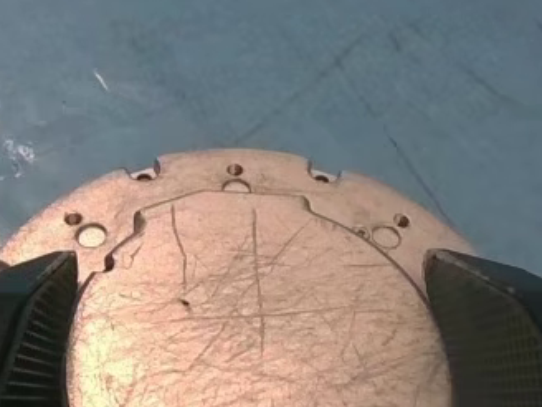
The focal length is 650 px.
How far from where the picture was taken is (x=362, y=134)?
19.3 cm

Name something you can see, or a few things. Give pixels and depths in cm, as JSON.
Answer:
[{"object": "lid", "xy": [260, 383], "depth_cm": 9.1}]

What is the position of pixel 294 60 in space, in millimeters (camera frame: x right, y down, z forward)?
(7, -44, 209)

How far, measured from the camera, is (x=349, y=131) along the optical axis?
0.193 metres

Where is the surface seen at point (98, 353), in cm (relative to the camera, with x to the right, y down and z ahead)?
(-2.5, 2.2, 9.2)

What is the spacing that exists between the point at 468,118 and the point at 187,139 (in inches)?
3.38

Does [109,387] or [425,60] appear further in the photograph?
[425,60]

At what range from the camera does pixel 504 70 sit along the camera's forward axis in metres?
0.225

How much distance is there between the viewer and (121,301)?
9.9 cm

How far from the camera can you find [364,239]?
0.373 ft

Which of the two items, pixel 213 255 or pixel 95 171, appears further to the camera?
pixel 95 171

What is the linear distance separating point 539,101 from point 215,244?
147 millimetres

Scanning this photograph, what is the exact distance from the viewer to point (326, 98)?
0.200m

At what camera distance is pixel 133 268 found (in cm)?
10.3

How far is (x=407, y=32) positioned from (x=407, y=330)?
150mm

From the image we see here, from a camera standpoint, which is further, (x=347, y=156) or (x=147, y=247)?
(x=347, y=156)

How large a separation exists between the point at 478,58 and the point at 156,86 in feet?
0.353

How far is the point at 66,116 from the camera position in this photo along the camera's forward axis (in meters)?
0.175
